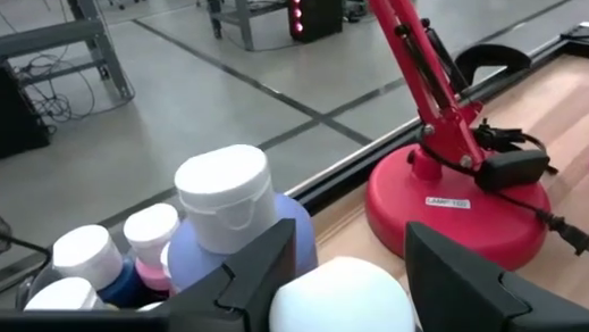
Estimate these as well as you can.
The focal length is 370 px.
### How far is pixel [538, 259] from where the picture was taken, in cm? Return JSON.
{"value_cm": 25.9}

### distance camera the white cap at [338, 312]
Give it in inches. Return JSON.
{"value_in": 2.8}

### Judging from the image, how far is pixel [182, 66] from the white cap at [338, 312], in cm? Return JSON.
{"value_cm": 331.7}

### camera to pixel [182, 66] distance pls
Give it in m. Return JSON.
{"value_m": 3.140}

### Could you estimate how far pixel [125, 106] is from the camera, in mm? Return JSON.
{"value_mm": 2623}

